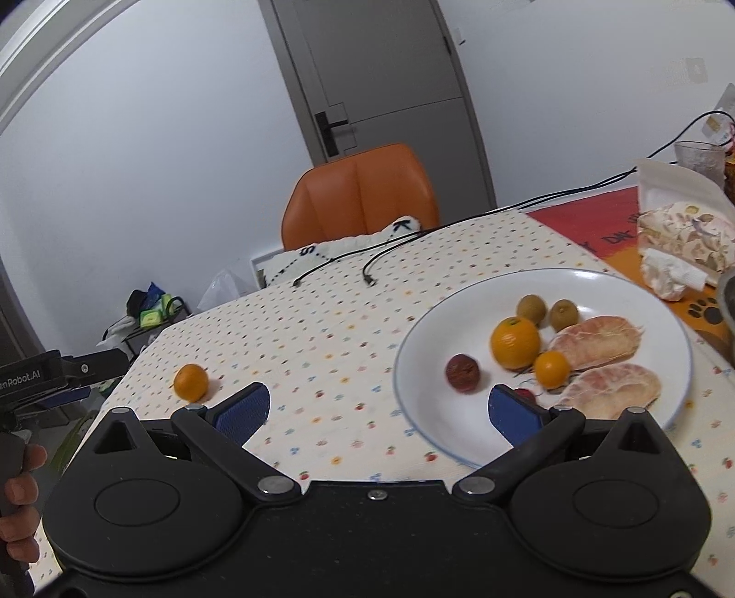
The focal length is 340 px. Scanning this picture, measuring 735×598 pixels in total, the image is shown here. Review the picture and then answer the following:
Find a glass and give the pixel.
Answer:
(698, 157)

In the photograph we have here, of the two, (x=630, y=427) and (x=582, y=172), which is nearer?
(x=630, y=427)

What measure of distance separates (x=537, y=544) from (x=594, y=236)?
0.475 metres

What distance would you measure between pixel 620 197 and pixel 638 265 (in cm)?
28.2

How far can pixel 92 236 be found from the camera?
1584mm

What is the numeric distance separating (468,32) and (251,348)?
1650mm

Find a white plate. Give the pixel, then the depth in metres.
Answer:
[441,331], 0.275 metres

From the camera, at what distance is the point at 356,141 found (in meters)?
1.600

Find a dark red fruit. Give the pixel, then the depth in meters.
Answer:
(463, 373), 0.229 meters

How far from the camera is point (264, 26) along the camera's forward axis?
4.148 feet

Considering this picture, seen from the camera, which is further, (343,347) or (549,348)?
(343,347)

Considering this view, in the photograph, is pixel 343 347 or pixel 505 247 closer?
pixel 343 347

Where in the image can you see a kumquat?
[551,368]

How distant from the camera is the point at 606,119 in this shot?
71.3 centimetres

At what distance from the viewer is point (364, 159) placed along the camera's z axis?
960mm

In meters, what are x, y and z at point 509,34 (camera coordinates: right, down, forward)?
(0.494, -1.015, 0.929)

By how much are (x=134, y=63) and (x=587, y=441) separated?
229.9cm

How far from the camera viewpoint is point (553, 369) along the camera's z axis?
0.202m

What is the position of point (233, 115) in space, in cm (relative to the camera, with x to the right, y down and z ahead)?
(-74.4, -96.6, 146.4)

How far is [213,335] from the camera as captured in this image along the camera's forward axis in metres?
0.492

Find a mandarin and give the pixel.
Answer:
[515,343]

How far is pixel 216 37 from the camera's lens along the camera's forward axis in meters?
1.248
